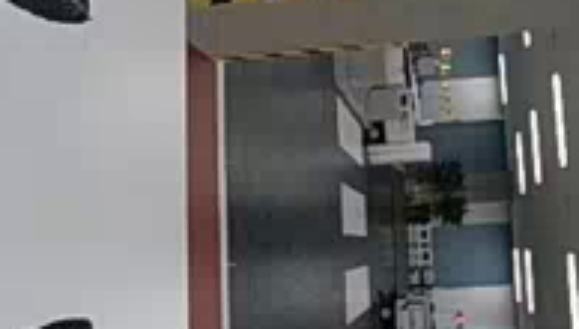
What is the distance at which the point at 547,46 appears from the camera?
8674mm

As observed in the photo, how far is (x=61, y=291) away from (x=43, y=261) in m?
0.031

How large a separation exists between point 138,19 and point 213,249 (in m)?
2.555

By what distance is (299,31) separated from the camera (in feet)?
8.988

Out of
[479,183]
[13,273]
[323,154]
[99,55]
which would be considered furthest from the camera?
[479,183]

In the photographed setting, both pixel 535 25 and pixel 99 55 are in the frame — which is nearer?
pixel 99 55

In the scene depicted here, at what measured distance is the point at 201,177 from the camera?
3.036 meters

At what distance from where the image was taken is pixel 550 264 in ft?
28.734

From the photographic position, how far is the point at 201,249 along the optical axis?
2986 mm

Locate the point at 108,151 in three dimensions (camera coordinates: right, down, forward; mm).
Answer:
(-154, -11, 572)

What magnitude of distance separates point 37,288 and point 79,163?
10.7 centimetres

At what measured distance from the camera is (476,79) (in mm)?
9567

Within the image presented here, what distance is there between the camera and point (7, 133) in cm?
45.4

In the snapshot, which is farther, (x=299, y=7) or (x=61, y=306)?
(x=299, y=7)

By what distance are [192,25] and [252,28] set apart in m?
0.242

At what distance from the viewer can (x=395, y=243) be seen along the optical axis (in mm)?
10157

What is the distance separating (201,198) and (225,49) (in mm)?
692

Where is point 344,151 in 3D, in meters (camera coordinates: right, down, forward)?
(0.627, -0.148, 7.226)

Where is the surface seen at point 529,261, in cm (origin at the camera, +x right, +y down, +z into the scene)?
(348.7, 141.0, 913.8)

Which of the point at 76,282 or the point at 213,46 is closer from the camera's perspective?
the point at 76,282

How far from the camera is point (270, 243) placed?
4129mm

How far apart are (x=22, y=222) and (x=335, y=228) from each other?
5.946 meters

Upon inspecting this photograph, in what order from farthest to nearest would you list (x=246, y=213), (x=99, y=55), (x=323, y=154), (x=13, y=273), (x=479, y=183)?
(x=479, y=183), (x=323, y=154), (x=246, y=213), (x=99, y=55), (x=13, y=273)
